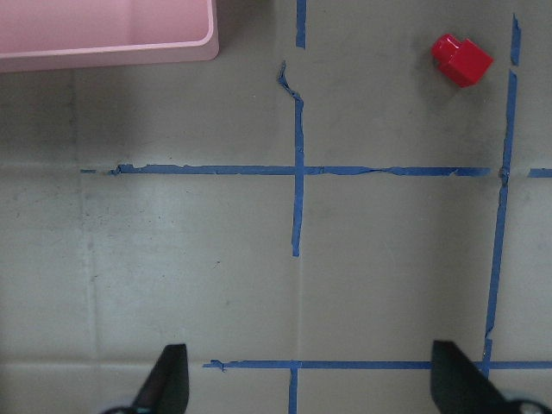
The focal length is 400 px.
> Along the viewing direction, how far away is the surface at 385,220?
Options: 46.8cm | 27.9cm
46.8cm
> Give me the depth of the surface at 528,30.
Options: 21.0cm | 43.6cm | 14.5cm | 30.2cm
43.6cm
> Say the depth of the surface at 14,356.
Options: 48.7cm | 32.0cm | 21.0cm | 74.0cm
48.7cm
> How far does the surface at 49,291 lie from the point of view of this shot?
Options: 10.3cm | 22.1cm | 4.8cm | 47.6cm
47.6cm
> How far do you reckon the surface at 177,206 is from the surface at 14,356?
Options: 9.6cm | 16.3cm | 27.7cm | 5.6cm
27.7cm
